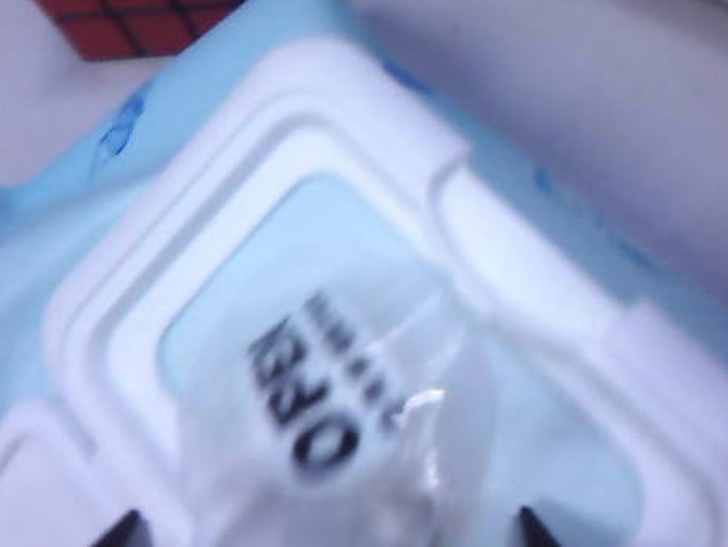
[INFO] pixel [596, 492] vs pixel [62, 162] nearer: pixel [596, 492]
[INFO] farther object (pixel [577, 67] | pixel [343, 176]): pixel [577, 67]
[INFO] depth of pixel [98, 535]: 125 mm
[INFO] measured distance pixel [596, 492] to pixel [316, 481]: 39 mm
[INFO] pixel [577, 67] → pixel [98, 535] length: 159 mm
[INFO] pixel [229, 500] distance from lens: 112 mm
